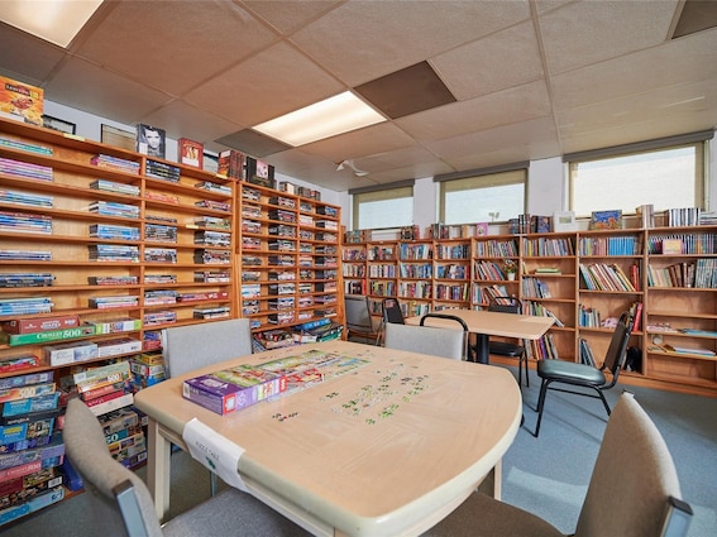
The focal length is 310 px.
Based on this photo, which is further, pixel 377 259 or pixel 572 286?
pixel 377 259

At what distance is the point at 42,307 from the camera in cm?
195

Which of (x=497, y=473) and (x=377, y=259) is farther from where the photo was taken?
(x=377, y=259)

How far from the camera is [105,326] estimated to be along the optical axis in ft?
6.86

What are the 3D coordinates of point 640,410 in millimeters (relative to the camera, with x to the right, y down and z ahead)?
(675, 338, 717)

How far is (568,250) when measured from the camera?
3727 mm

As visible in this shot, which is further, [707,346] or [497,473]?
[707,346]

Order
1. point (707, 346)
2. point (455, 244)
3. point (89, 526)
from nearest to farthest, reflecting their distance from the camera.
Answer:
point (89, 526) < point (707, 346) < point (455, 244)

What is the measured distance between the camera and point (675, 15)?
5.47 ft

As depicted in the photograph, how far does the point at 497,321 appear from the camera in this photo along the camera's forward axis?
2.77 m

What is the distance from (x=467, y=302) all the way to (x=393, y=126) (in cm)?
258

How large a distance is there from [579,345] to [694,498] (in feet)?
6.99

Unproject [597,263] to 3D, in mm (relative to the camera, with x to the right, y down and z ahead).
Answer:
(2869, -61, 3620)

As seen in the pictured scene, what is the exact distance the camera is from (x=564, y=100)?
2573mm

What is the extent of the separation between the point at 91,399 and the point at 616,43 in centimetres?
388

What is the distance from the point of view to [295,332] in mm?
3590

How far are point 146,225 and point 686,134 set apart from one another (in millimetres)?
5227

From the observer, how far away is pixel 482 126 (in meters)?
3.12

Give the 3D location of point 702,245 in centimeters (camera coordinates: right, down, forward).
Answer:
(350, -23, 302)

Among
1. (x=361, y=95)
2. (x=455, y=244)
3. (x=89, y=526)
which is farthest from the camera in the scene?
(x=455, y=244)

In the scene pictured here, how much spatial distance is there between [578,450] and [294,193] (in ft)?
11.4

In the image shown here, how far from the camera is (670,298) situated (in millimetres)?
3288

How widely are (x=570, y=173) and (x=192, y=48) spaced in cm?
419
